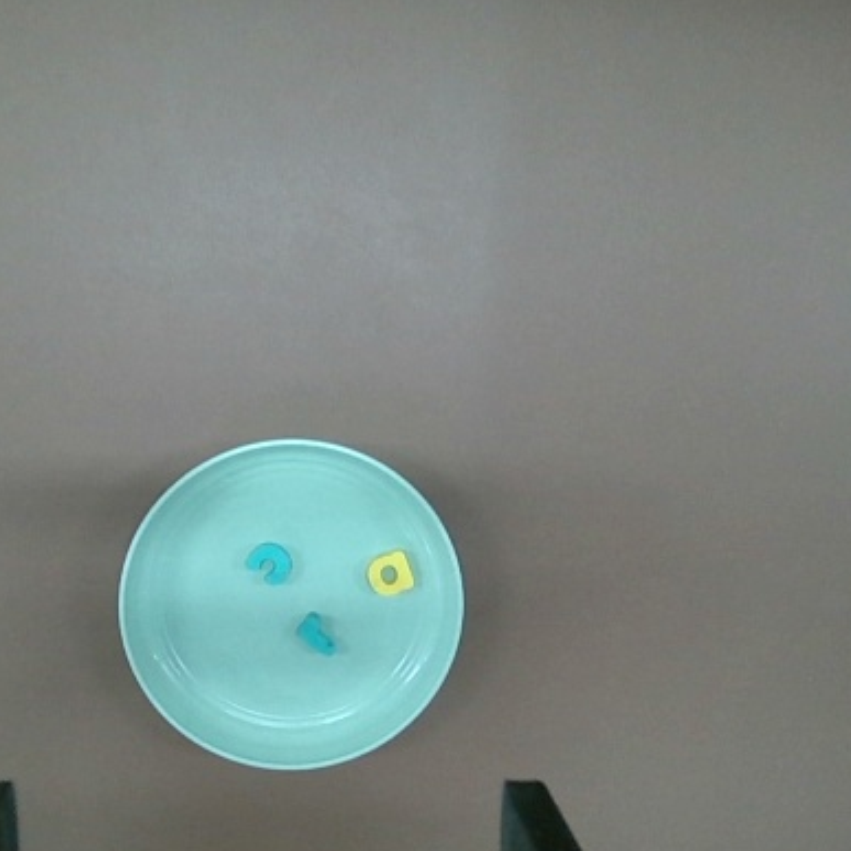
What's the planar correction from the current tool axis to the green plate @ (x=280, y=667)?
1.1 cm left, then 8.1 cm down.
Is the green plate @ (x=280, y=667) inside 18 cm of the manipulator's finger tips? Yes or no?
No.
